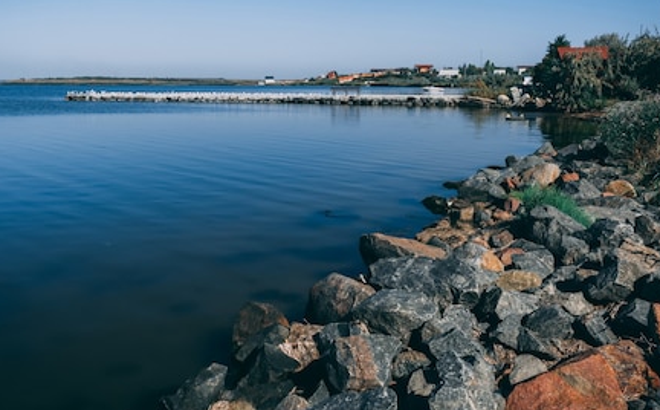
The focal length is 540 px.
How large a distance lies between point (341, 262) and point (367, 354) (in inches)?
197

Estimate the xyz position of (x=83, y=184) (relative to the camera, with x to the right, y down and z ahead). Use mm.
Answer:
(-8157, -692, 17855)

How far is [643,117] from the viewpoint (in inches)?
688

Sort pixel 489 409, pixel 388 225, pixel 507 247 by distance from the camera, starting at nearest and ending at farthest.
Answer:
pixel 489 409 → pixel 507 247 → pixel 388 225

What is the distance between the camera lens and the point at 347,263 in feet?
35.9

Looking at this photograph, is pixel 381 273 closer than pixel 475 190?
Yes

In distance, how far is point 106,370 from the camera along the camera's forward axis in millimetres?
6927

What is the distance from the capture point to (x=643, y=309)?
6499 millimetres

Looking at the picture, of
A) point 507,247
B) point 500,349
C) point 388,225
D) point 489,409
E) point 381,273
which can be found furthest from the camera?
point 388,225

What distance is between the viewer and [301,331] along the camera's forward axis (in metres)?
7.52

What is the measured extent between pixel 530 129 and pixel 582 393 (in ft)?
129

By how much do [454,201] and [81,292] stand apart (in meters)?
10.1

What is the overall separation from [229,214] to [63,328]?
253 inches

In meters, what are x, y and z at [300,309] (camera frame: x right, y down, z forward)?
(-0.48, 1.68, 8.86)

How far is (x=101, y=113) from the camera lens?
179ft

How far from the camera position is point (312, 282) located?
9960 mm

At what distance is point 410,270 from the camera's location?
27.1 ft

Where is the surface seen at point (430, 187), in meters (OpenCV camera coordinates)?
(3.43, -0.62, 18.58)

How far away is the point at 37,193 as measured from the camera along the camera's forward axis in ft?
53.4

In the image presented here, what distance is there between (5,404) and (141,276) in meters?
3.81

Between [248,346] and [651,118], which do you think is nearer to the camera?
[248,346]

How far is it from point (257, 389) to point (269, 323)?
4.30 ft
